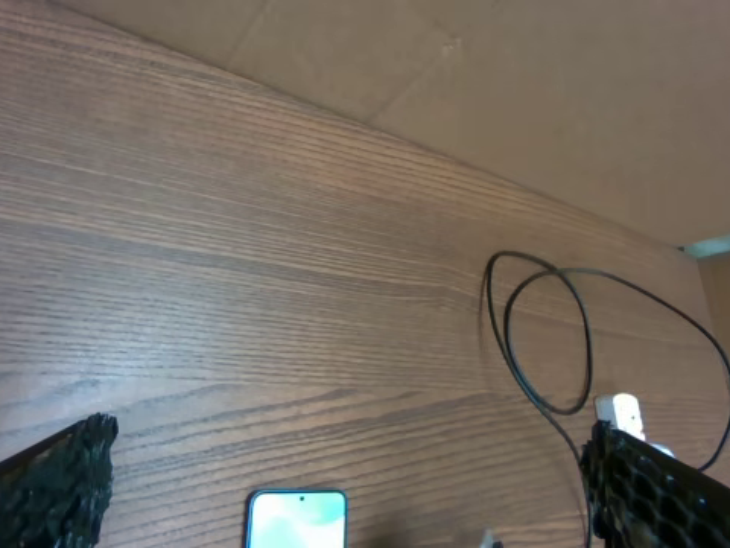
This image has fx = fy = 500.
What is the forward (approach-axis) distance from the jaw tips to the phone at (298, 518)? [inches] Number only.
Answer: 6.2
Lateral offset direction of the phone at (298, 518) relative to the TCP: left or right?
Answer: left
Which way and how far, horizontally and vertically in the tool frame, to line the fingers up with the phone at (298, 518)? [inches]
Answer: 1.6 to the left; 8.9 down
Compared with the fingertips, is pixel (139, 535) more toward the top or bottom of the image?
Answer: bottom
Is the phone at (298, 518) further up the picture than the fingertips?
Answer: no
